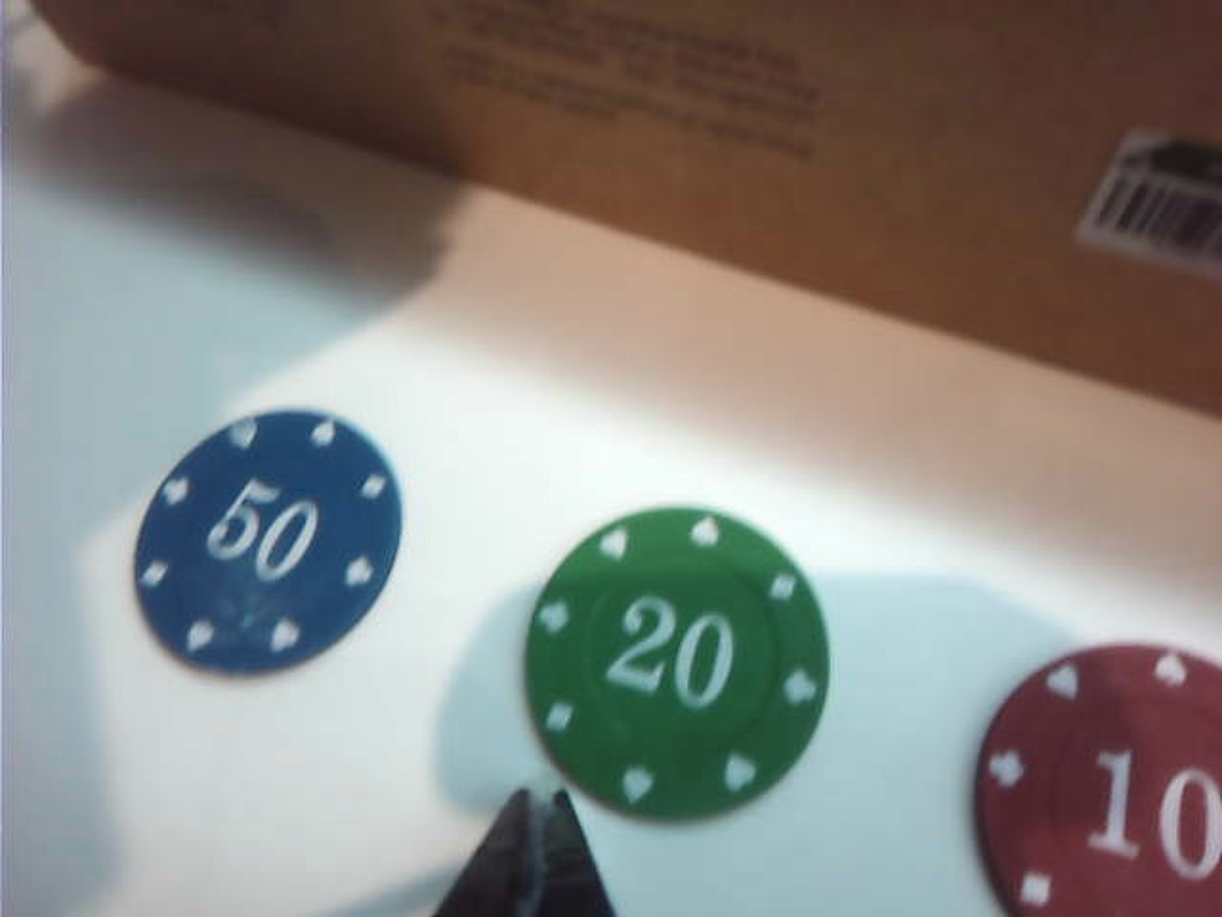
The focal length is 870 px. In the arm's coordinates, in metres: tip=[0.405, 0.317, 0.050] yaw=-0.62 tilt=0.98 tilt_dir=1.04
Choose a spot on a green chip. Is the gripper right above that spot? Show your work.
Green chip: at (678, 660)
Going straight down, the gripper lands at: (559, 799)
Error right in the picture ≈ 0.015 m
Error up in the picture ≈ 0.017 m
Picture right, in the arm's axes = (cos(yaw), sin(yaw)) = (cos(-0.62), sin(-0.62)) = (0.814, -0.581)
Picture up, in the arm's axes = (-sin(yaw), cos(yaw)) = (0.581, 0.814)
Move = error right · picture right + error up · picture up = 0.015 · (0.814, -0.581) + 0.017 · (0.581, 0.814) = (0.022, 0.005) m
Goal = tip + move = (0.405, 0.317) + (0.022, 0.005) = (0.427, 0.322) m
Length of the move = √(0.022² + 0.005²) = 0.023 m
Lined up (within 0.02 m)? 0.023 ≥ 0.02, so no
